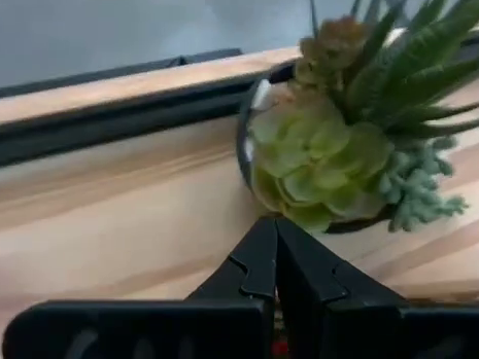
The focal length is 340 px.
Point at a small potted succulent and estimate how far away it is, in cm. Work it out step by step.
Position in the image: (345, 137)
Opposite edges: (382, 16), (382, 220)
Apparent size = 220 − 16 = 204 px
Physical size ≈ 9.8 cm
Depth = focal length × physical size / apparent size = 340 × 9.8 / 204 = 16.3 cm
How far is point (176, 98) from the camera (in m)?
0.212
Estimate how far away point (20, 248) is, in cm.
19.2
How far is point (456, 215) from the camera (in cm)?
25.2
